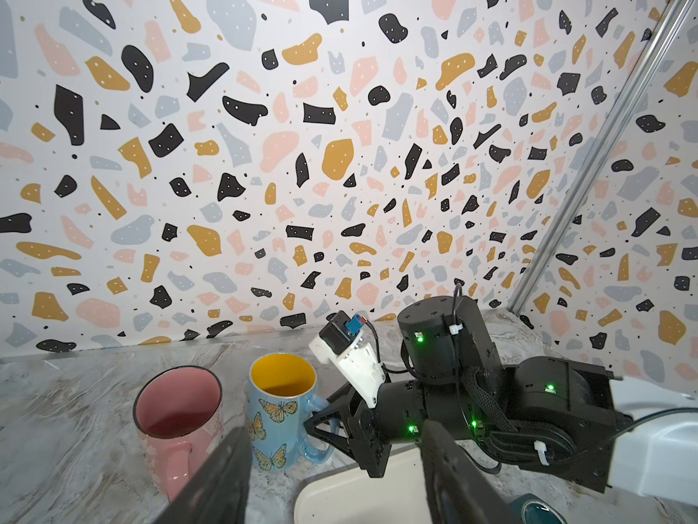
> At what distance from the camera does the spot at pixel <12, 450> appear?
13.1in.
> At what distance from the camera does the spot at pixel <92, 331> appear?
18.8in.
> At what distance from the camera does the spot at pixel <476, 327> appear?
10.1in.
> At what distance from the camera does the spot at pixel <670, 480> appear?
7.4in.
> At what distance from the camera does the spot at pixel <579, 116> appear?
26.2in.
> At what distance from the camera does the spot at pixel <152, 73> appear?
14.3in.
